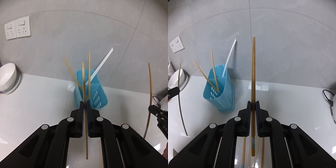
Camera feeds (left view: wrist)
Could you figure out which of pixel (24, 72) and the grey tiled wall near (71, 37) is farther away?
pixel (24, 72)
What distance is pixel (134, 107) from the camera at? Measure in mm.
392 mm
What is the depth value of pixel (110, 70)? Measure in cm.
35.4 cm
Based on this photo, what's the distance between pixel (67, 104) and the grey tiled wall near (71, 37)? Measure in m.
0.271 m
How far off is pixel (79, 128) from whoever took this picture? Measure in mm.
70 mm
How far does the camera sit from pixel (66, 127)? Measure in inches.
2.6 in
